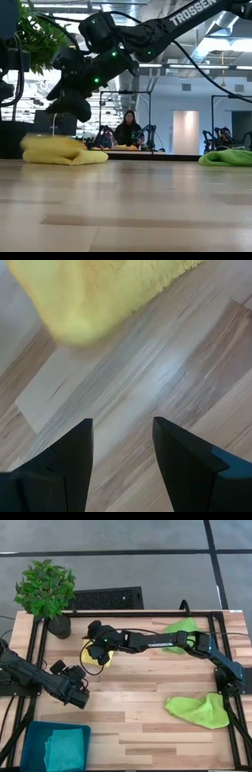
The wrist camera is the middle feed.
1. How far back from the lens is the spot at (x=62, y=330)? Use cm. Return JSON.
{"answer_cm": 18.4}
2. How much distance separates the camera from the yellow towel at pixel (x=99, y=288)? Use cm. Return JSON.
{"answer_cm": 18.1}
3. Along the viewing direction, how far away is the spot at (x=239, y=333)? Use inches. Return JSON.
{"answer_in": 6.3}
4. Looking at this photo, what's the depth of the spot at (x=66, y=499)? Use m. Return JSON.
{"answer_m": 0.057}
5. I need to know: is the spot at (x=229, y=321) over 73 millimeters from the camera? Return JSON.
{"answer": true}
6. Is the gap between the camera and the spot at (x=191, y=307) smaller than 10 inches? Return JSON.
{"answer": true}
